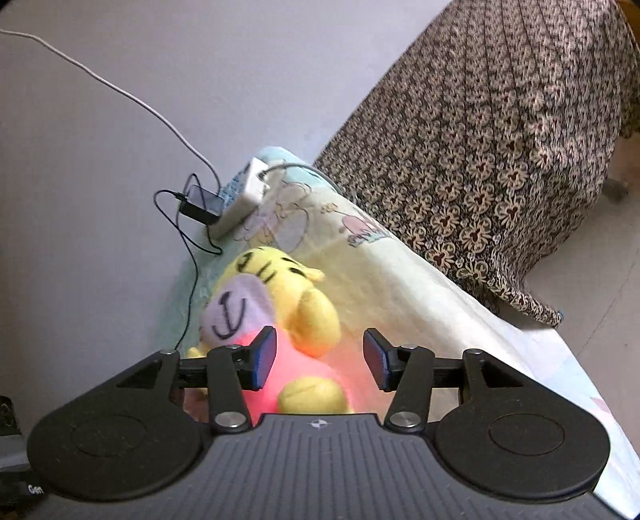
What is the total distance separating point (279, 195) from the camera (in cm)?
39.9

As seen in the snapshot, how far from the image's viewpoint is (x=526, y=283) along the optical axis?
0.40 metres

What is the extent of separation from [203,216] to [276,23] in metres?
0.52

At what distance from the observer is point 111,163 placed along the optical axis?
51.5cm

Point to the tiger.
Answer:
(304, 316)

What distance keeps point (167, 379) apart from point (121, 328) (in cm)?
73.3

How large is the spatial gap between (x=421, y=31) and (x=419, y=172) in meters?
0.47

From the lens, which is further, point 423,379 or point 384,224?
point 384,224

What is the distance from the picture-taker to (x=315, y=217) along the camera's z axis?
31.0 centimetres

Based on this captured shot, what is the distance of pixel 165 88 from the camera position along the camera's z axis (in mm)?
523

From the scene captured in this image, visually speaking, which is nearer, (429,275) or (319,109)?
(429,275)

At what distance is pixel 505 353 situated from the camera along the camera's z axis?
14.6 cm

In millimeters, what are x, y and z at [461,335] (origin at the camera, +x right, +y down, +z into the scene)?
(84, 39, 155)

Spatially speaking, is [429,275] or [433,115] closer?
[429,275]

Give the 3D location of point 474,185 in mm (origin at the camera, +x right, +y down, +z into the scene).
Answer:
(186, -96, 304)

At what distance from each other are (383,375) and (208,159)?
657mm

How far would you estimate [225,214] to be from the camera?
0.46 m

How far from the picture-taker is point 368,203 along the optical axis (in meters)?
0.43
